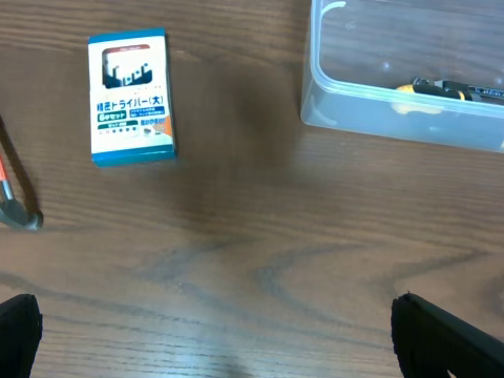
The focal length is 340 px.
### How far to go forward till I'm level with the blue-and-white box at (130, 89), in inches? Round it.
10 inches

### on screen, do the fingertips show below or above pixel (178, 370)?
above

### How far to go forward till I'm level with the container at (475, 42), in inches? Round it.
13 inches

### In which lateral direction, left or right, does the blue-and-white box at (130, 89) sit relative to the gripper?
left

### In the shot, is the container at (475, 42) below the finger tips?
no

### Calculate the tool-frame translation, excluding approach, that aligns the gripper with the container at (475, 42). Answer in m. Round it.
right: 0.27 metres / up: 0.05 metres

